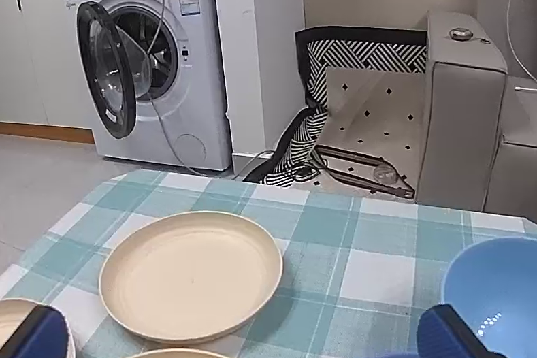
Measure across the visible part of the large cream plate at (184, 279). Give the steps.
Physical size ≈ 19.7 cm
Edges: (105, 305), (278, 248)
Size in pixels = √((278 - 105)² + (305 - 248)²) = 182 px
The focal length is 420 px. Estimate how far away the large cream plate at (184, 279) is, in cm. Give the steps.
Depth = focal length · physical size / size in pixels = 420 · 19.7 / 182 = 45.5 cm
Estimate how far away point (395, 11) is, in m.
1.483
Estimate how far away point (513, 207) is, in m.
0.910
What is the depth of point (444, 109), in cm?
87.5
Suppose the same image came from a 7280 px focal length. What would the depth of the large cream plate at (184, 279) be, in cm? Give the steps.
Depth = focal length · physical size / size in pixels = 7280 · 19.7 / 182 = 788.0 cm
